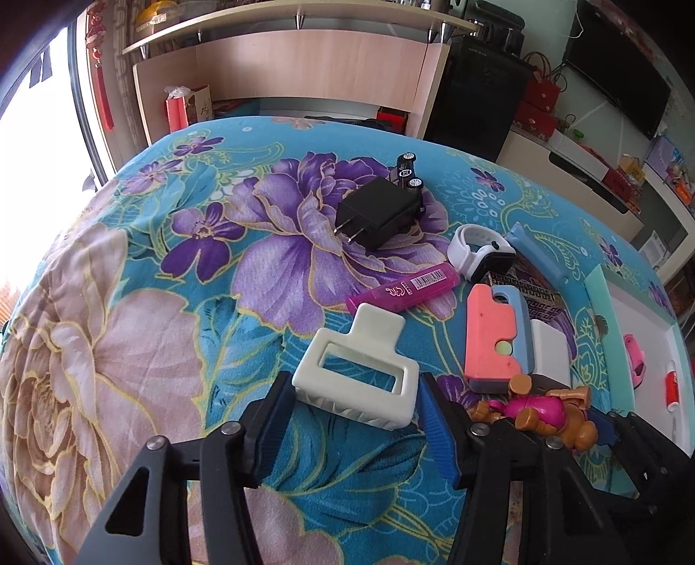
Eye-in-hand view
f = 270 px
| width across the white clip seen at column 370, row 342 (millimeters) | 51 |
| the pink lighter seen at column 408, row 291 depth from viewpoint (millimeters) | 159 |
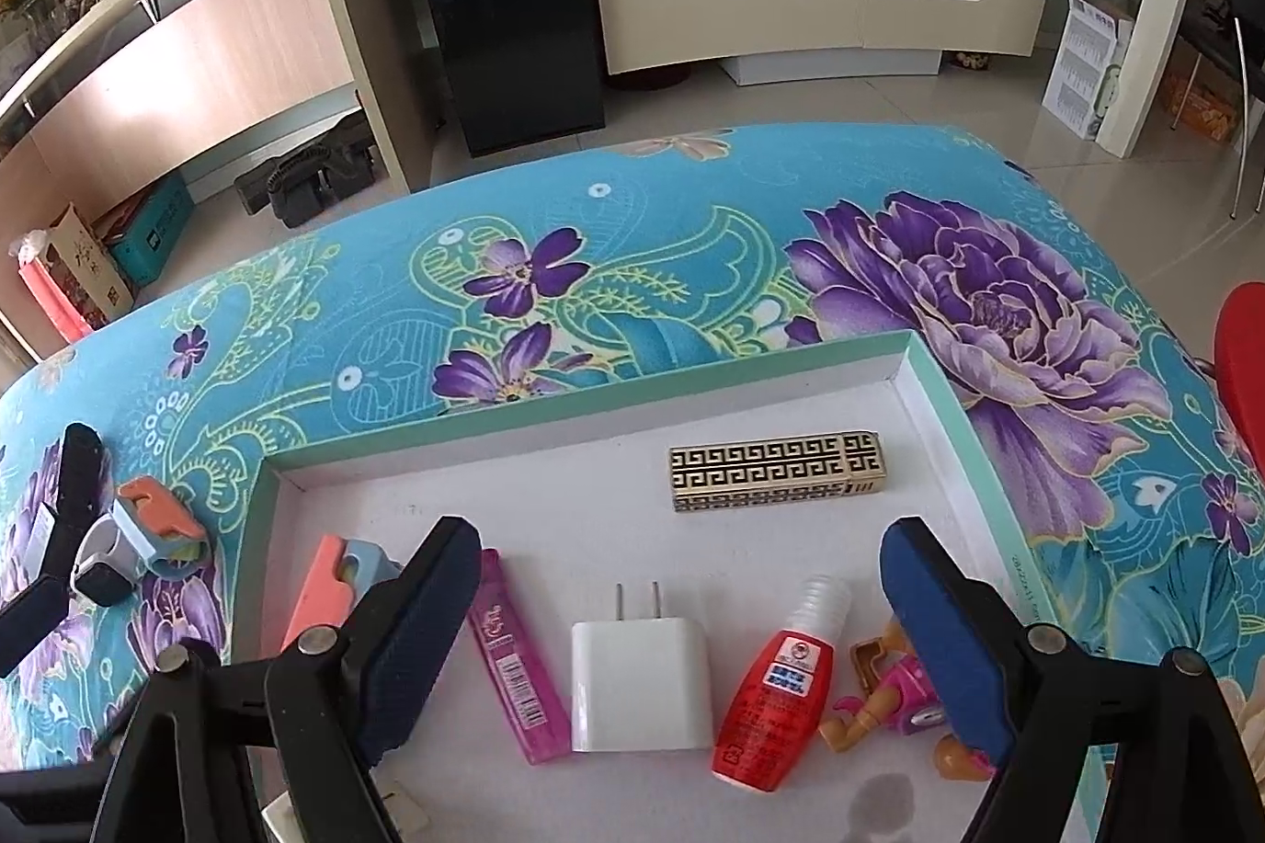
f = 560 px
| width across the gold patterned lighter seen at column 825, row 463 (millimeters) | 24 |
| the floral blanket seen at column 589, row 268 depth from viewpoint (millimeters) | 285 |
